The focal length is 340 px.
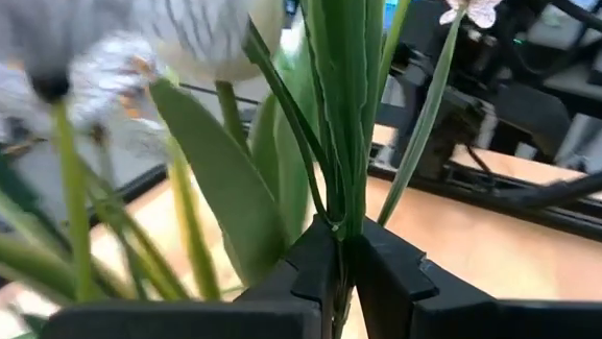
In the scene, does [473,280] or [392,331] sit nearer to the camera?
[392,331]

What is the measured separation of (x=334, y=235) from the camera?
9.0 centimetres

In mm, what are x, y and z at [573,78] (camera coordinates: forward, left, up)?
(761, -630, 210)

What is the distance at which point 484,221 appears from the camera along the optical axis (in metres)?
0.463

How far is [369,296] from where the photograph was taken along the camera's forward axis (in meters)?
0.085

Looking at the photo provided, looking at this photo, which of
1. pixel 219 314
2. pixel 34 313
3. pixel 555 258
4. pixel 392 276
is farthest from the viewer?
pixel 555 258

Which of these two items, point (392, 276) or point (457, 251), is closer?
point (392, 276)

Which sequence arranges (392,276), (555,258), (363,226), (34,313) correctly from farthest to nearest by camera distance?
(555,258)
(34,313)
(363,226)
(392,276)

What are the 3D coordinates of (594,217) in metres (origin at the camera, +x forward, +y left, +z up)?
(0.447, -0.403, -0.066)

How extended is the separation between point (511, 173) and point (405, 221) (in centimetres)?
23.5

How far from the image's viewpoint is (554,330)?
0.034 metres

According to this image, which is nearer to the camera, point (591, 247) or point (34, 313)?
point (34, 313)

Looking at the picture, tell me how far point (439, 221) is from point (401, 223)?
55mm

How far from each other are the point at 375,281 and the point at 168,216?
17.71 inches

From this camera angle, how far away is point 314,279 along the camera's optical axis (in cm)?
6.5

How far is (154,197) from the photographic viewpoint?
51.2 centimetres

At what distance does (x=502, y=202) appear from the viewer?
18.67 inches

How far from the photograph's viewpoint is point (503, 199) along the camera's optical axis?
47.5 centimetres

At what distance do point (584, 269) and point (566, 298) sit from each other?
0.061 metres

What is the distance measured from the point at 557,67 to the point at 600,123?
0.519 feet

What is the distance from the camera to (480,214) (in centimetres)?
47.6

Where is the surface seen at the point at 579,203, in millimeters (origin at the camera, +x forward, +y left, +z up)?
(466, -399, -49)

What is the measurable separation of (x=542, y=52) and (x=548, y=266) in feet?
1.909
